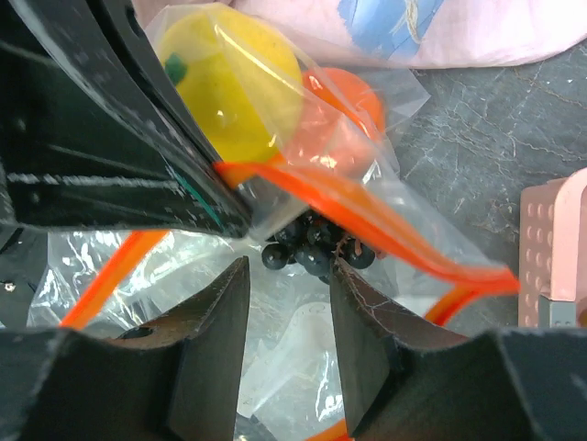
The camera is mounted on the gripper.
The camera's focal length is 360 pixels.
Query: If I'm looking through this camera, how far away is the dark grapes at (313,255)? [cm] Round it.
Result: Its depth is about 21 cm.
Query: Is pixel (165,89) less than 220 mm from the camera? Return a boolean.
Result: true
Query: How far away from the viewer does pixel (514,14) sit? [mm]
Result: I'd estimate 218 mm.
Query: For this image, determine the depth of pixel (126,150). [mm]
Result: Roughly 112 mm.
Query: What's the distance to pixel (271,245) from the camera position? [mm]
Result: It's about 230 mm away.
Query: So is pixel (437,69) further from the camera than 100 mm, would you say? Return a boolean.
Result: true
